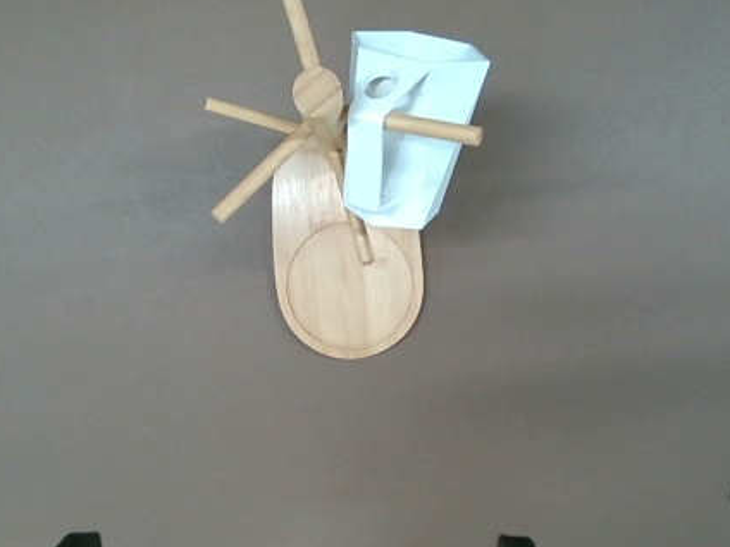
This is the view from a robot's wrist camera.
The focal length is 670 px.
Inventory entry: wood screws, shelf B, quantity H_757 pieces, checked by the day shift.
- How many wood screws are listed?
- The entry lists H_757 pieces of wood screws.
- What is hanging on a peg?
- A white, angular cup
- Does the cup @ <405, 141> sit beyond the 29 centimetres mark from the camera?
- Yes
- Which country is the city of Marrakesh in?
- Marrakesh is in Morocco.
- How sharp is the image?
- Slightly soft and grainy
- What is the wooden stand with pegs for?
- It is normally used for hanging and storing mugs.
